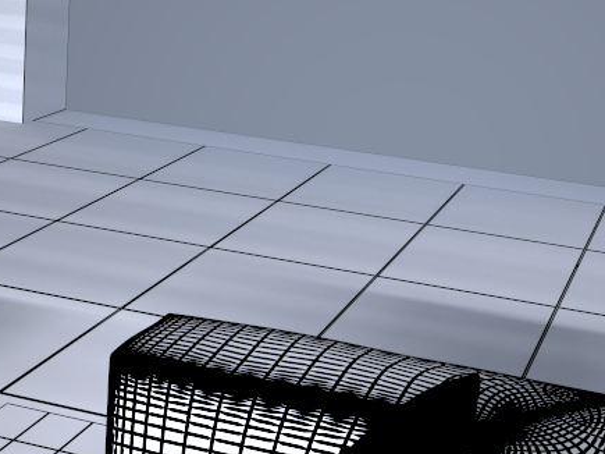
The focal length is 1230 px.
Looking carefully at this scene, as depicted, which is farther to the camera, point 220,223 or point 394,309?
point 220,223

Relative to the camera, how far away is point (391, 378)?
2124 mm

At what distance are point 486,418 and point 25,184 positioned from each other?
3.28 meters

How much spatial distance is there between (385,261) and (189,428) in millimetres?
2197

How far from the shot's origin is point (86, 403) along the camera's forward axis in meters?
3.25

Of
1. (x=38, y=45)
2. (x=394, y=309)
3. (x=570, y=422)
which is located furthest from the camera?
(x=38, y=45)

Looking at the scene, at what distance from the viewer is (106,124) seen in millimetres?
5935

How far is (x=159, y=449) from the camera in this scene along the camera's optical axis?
7.22 feet

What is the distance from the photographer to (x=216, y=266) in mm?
4188

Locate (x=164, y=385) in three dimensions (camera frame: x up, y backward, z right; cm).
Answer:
(-25, -216, -23)

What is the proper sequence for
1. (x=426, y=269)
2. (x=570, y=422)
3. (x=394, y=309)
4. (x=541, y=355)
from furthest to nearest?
(x=426, y=269) > (x=394, y=309) > (x=541, y=355) > (x=570, y=422)

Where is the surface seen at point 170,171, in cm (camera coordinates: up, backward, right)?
(23, -521, -55)

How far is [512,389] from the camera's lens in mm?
2101

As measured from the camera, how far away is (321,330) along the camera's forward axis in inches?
147

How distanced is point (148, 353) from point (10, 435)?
3.31ft

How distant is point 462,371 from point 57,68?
427 cm

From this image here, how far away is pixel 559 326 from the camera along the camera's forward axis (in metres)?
3.82

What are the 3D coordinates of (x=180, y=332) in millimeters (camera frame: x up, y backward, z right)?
(-179, -2280, -214)

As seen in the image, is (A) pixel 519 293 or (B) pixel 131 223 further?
(B) pixel 131 223

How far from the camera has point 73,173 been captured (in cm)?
513

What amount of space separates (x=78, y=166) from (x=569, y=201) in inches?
80.2

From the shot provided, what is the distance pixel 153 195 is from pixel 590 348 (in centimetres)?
193
